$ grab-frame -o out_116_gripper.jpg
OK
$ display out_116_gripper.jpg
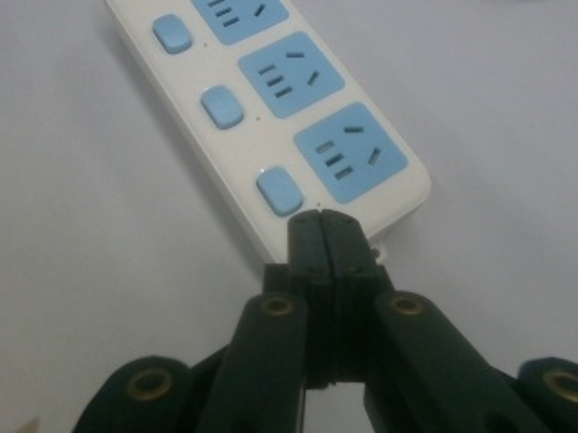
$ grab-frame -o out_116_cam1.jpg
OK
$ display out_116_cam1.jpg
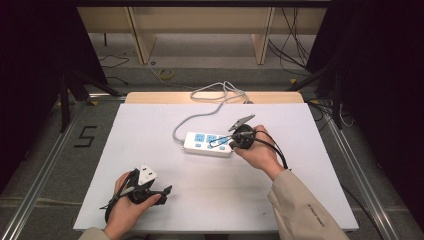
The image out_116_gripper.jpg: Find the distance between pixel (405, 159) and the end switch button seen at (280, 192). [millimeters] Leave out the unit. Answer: 51
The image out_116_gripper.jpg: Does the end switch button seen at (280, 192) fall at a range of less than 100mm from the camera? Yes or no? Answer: no
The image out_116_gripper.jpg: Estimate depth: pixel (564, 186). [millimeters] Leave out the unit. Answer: 191
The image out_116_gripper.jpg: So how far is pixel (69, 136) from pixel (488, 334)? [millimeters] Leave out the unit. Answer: 205
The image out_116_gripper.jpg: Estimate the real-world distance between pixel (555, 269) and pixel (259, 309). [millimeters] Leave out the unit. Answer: 163
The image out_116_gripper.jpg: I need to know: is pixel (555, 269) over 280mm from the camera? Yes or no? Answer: no
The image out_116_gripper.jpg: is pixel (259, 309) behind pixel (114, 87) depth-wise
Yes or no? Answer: no
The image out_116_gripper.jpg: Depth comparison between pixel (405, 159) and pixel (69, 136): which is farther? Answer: pixel (69, 136)
